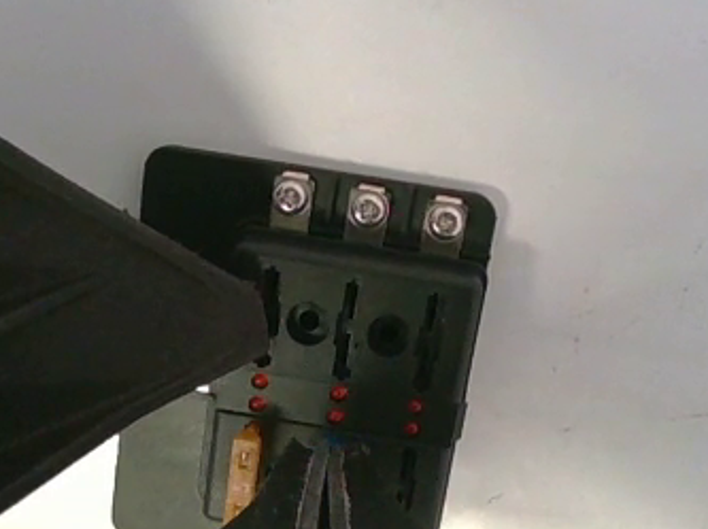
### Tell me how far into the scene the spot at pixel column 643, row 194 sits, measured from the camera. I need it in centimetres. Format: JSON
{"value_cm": 17.0}

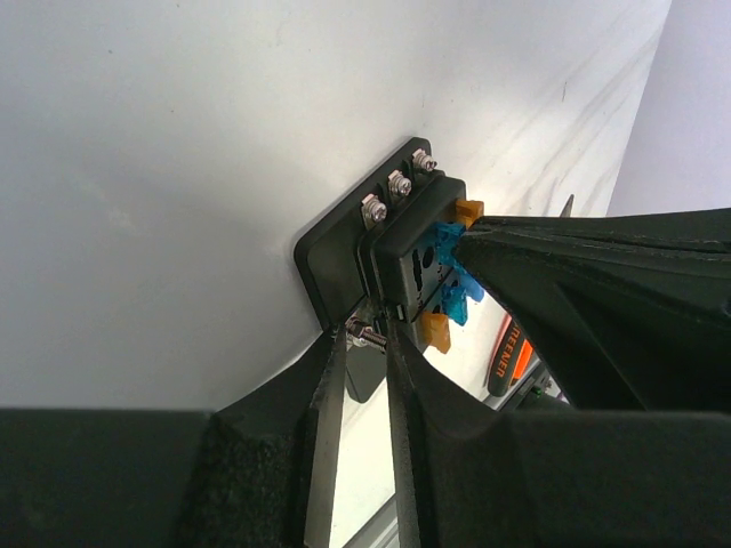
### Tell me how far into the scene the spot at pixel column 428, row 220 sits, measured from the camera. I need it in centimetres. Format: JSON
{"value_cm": 14.7}

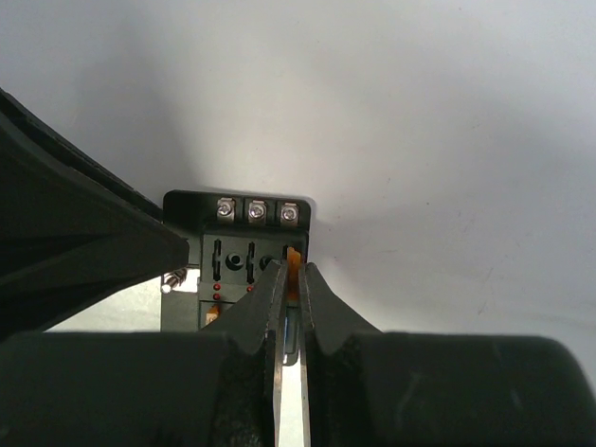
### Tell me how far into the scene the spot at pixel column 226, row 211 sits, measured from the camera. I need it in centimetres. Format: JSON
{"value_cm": 17.1}

